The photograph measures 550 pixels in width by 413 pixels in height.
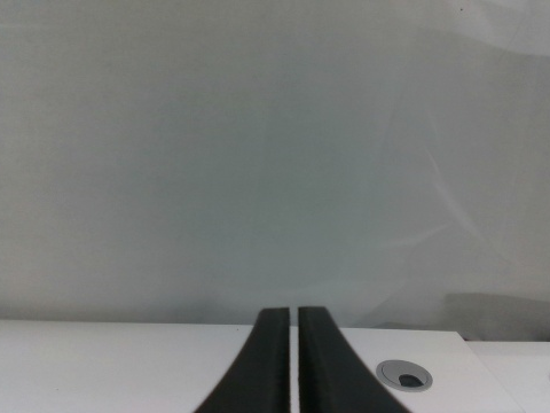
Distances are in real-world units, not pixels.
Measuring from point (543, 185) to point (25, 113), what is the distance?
61.5cm

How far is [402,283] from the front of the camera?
664 mm

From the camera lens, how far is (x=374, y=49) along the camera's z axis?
0.58 metres

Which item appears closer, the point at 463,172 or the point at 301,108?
the point at 301,108

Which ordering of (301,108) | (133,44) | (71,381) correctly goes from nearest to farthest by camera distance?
(71,381), (133,44), (301,108)

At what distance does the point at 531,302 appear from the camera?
0.70m

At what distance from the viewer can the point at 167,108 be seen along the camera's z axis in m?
0.56

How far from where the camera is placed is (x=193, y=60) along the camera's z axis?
1.800 ft

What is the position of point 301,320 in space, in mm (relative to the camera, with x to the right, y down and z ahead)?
(6, 25, 112)

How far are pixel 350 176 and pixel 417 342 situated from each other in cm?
21.0

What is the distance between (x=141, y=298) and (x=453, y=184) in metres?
0.40

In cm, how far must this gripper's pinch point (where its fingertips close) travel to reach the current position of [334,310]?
55.1

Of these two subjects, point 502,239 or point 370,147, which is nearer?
point 370,147

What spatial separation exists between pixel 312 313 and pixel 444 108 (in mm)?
554

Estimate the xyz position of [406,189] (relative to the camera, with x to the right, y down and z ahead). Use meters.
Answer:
(0.159, -0.020, 0.630)

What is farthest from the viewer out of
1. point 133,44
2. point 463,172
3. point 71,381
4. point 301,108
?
point 463,172

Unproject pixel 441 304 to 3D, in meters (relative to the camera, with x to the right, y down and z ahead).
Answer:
(0.219, 0.129, 0.683)

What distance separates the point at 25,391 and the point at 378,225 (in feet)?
1.36

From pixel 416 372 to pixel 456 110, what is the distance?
30.2cm

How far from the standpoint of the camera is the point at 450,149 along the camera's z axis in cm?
62.6

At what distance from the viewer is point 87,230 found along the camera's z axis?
0.58 metres

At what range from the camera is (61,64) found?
1.742 feet

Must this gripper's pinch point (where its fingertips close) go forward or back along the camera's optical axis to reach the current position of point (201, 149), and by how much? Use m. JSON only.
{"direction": "forward", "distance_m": 0.456}

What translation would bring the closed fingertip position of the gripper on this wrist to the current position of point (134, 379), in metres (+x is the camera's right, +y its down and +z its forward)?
(-0.139, 0.130, 0.370)

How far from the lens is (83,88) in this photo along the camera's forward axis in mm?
540

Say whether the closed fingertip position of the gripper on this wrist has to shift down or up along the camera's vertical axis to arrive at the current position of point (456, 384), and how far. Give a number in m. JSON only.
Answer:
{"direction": "down", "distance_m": 0.149}

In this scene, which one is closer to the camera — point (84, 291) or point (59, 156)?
point (59, 156)
